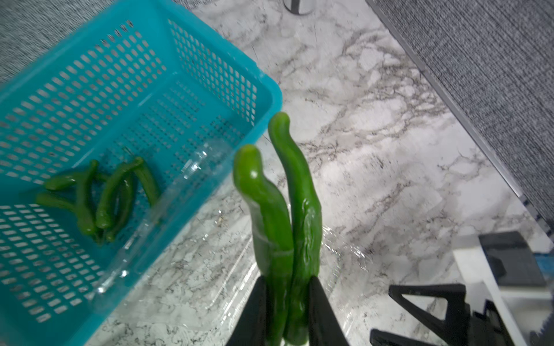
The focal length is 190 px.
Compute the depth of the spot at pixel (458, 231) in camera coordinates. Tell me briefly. Looks like 319 mm.
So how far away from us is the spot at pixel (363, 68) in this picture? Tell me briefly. 374 mm.
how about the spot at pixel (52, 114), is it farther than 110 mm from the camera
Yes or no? Yes.
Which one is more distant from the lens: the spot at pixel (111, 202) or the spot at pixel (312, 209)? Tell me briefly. That's the spot at pixel (111, 202).
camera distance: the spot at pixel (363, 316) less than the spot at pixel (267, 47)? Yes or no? Yes.
